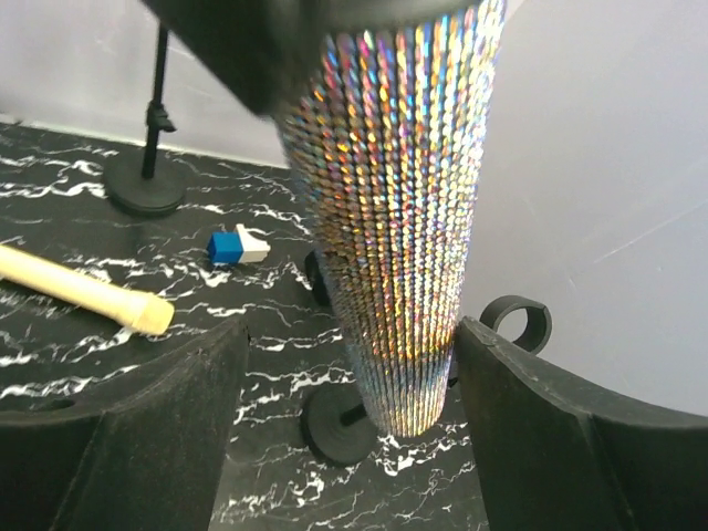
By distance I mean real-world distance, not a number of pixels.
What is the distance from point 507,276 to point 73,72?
0.711 meters

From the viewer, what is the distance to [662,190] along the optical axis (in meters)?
0.517

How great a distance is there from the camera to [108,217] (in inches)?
23.01

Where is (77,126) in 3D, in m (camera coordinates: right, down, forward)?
(-0.412, -0.213, 0.639)

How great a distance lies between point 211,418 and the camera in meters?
0.112

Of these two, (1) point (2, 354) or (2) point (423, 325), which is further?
(1) point (2, 354)

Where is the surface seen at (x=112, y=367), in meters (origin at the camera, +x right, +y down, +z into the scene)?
(-0.276, 0.112, 0.490)

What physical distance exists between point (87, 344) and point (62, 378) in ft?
0.146

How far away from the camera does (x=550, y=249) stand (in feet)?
2.092

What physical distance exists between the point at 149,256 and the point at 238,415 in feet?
0.801

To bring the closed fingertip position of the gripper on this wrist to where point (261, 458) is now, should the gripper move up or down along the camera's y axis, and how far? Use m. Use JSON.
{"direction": "down", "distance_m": 0.206}

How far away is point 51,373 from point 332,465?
0.340 meters

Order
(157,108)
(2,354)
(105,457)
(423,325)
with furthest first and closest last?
1. (157,108)
2. (2,354)
3. (423,325)
4. (105,457)

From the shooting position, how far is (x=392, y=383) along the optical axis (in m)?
0.140

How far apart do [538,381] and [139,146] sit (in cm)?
72.4

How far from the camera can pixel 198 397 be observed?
103 millimetres

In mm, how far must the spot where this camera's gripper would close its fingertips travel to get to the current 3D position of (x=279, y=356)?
470

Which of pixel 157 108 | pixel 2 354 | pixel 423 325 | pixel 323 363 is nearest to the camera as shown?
pixel 423 325

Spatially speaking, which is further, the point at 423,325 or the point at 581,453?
the point at 423,325

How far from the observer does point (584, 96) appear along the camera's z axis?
1.975 ft

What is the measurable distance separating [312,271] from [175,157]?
0.287 metres

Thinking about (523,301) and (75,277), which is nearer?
(523,301)

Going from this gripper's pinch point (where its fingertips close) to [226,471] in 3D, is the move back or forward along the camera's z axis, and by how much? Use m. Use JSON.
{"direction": "forward", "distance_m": 0.341}

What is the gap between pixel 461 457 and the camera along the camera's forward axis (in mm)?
650

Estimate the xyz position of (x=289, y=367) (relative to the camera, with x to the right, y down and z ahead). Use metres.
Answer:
(-0.090, 0.134, 0.595)

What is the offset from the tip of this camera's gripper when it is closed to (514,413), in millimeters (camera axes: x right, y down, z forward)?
(37, 12, -54)

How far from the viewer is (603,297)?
57.0 cm
